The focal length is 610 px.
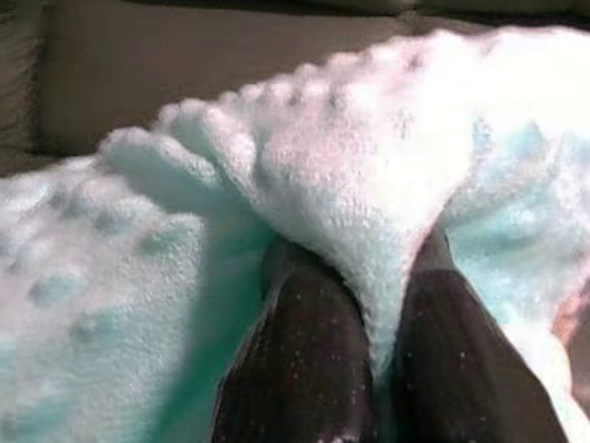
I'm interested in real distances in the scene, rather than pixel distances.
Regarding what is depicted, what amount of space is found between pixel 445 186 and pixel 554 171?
39mm

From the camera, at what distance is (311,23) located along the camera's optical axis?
2.893 feet

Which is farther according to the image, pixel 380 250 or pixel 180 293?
pixel 180 293

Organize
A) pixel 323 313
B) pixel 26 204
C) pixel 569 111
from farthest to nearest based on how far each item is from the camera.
pixel 26 204 → pixel 569 111 → pixel 323 313

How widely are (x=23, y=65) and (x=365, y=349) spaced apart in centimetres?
101.6

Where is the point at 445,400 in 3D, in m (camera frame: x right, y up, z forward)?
(0.015, -0.018, 0.064)

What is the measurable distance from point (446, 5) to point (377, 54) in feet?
2.613

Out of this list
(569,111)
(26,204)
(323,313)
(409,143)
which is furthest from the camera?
(26,204)

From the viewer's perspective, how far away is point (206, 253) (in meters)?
0.107

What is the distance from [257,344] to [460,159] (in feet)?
0.152

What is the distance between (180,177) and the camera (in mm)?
118

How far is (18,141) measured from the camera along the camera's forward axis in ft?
3.173

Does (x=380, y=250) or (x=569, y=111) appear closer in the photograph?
(x=380, y=250)

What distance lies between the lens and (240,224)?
104 millimetres

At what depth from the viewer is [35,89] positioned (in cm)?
95.7

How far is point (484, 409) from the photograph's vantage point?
63mm

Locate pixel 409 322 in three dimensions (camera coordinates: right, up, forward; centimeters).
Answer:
(1.3, -1.1, 7.1)

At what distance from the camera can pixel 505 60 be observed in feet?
0.409

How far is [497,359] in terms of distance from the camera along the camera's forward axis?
0.067 metres

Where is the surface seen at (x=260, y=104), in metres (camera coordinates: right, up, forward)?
(-0.007, 0.023, 0.124)

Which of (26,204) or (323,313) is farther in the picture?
(26,204)

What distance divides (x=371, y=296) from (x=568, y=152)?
2.56 inches
